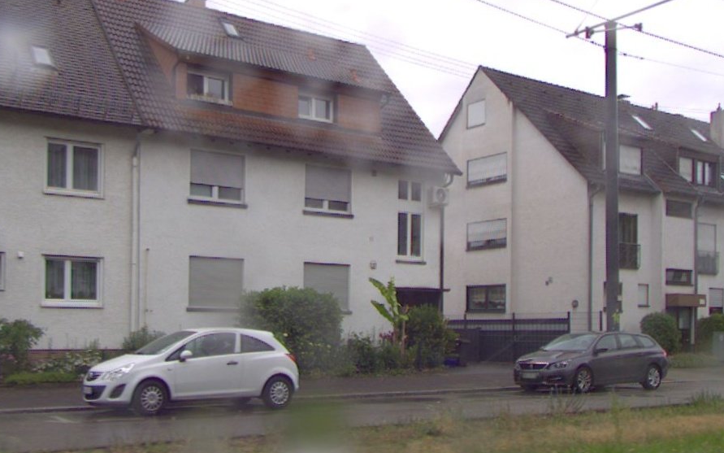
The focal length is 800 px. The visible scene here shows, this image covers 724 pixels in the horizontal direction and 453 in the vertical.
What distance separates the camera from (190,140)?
22.4m

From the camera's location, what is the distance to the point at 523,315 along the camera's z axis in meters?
30.9

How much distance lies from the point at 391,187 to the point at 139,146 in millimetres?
8794

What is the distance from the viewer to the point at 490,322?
105 feet

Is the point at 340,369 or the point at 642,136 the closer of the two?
the point at 340,369

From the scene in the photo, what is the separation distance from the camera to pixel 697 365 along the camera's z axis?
28792 mm

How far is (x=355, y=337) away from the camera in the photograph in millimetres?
22134

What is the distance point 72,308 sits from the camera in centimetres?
1989

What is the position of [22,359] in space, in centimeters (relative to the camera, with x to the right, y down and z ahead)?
(-812, 303, 1821)

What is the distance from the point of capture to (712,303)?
125 feet

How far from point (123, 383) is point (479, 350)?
70.7ft

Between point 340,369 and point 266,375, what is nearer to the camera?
point 266,375

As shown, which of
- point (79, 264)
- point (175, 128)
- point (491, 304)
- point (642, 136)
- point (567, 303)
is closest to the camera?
point (79, 264)

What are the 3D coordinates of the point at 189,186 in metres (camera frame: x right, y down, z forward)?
(-4.90, -1.09, 22.57)

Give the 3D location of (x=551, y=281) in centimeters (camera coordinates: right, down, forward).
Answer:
(766, 222, 3370)

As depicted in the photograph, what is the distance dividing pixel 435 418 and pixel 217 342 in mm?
4812

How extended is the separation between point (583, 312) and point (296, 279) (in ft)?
44.8

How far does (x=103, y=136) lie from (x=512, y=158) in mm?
20048

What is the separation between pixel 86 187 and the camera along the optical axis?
20.5 meters

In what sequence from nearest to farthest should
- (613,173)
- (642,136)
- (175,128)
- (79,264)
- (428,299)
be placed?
(79,264)
(175,128)
(428,299)
(613,173)
(642,136)

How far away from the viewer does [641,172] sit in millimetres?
35797

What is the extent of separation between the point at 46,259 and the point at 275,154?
747 centimetres

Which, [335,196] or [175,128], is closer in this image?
[175,128]
